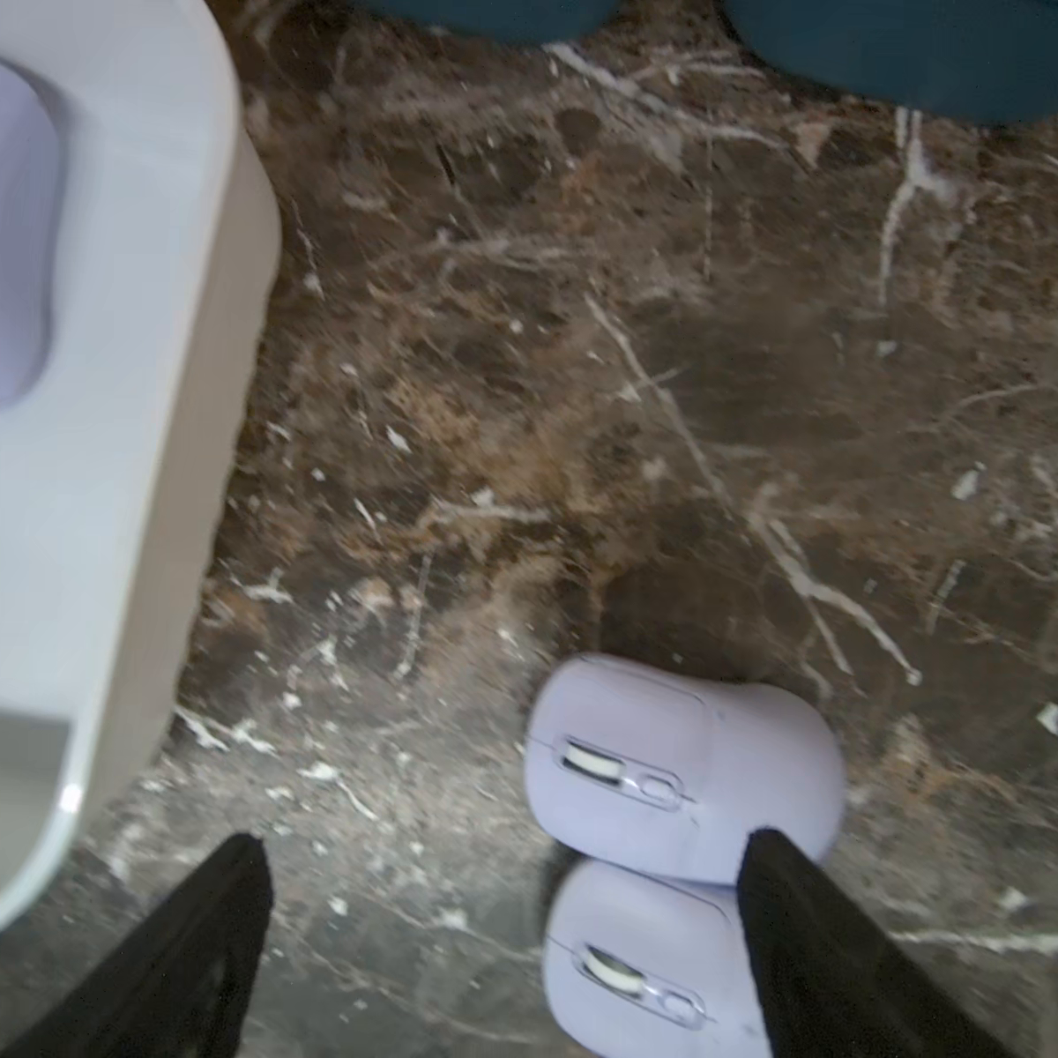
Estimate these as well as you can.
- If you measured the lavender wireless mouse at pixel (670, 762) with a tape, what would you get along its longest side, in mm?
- It's about 100 mm long.
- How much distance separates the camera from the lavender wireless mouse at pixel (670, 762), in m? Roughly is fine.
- It's 0.18 m away.
